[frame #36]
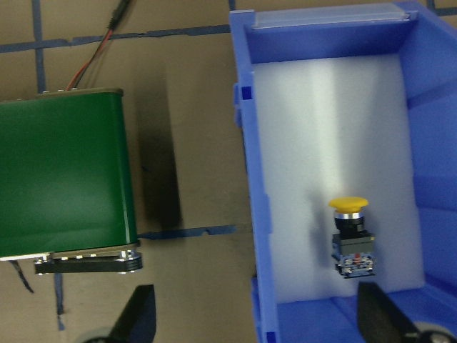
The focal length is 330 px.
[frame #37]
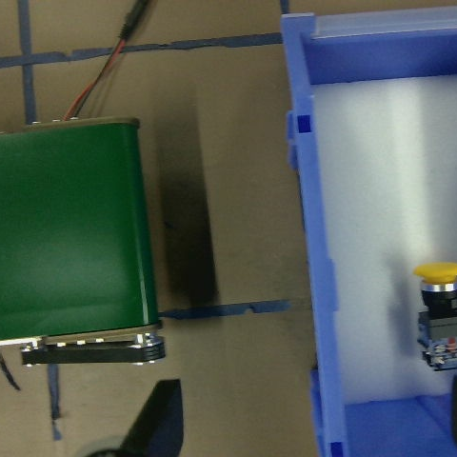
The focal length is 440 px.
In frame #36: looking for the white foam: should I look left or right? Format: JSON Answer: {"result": "right"}
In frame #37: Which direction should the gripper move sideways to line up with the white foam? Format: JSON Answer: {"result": "right"}
